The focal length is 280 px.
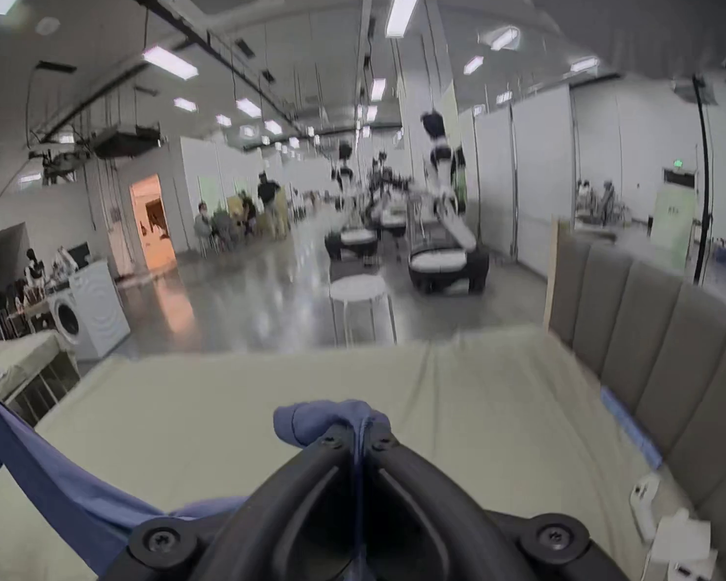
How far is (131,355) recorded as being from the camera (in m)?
1.978

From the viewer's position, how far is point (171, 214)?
19.796ft

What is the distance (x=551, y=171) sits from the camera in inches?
80.01

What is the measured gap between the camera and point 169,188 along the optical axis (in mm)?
5789

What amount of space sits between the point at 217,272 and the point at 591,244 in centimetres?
498.3

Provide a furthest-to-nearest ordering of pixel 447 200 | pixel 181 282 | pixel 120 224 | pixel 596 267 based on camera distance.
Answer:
pixel 120 224 → pixel 181 282 → pixel 447 200 → pixel 596 267

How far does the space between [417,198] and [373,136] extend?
20.095 ft

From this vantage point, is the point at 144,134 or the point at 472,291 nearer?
the point at 472,291

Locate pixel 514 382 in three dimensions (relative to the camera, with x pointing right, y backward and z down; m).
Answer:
(0.418, -0.670, 0.246)

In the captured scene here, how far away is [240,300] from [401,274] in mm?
1857

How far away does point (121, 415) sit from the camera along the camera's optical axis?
0.628 meters

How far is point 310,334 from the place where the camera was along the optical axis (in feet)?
6.941

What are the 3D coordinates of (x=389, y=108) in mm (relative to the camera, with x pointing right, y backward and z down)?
(782, -6879, -5156)

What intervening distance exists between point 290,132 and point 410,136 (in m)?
3.524

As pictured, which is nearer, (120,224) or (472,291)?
(472,291)

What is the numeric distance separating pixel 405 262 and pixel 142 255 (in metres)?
7.044

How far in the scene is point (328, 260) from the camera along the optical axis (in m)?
4.180

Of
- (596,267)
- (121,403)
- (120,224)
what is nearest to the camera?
(596,267)

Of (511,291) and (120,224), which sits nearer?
(511,291)

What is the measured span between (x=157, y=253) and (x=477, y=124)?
25.858ft

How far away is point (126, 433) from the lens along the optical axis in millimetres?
554

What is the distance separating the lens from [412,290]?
2.640 meters

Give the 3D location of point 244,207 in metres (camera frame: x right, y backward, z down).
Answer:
(-3.093, -6.766, -2.207)
